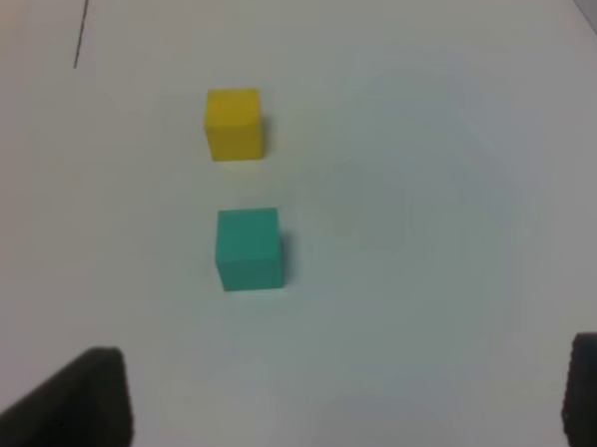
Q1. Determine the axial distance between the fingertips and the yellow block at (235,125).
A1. 34 cm

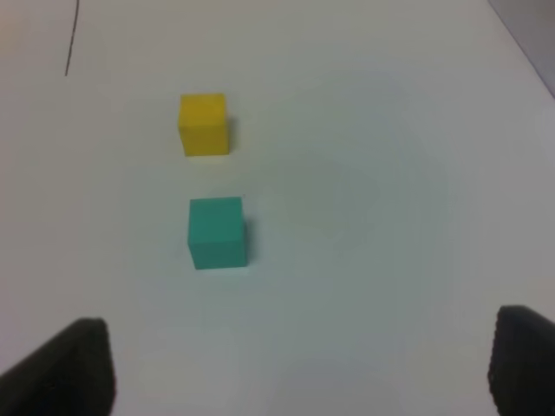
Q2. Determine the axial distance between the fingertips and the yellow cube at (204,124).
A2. 34 cm

